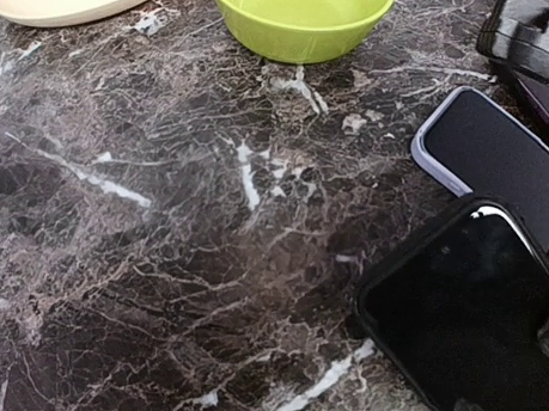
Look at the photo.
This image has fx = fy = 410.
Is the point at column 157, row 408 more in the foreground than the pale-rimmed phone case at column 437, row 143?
Yes.
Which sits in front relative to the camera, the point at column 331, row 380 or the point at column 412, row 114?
point at column 331, row 380
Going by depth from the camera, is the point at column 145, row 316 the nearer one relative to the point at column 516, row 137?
Yes.
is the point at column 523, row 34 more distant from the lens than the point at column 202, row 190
No.
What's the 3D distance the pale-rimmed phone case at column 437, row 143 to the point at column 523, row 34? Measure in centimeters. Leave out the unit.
13.0
